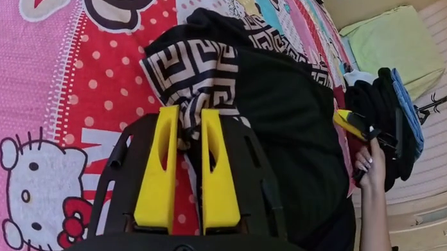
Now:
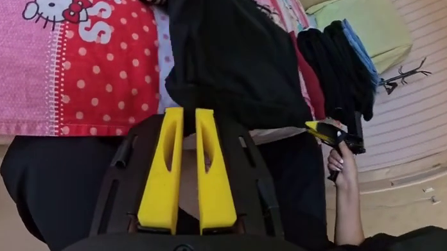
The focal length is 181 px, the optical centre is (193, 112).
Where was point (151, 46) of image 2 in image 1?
hidden
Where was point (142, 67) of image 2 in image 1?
out of view
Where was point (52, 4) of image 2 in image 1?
[37, 219]
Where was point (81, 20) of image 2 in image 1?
hidden
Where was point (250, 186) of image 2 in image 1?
on the gripper
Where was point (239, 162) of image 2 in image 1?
on the gripper
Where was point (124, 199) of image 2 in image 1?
on the gripper
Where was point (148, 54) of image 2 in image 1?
out of view
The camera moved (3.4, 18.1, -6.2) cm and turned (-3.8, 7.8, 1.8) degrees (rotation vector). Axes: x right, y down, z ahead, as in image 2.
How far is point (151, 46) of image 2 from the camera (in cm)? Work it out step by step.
In image 1: hidden, so can't triangulate
Depth by eye ≈ 20.4 cm
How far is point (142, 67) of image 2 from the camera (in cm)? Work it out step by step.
In image 1: out of view, so can't triangulate
Depth by eye ≈ 19.4 cm
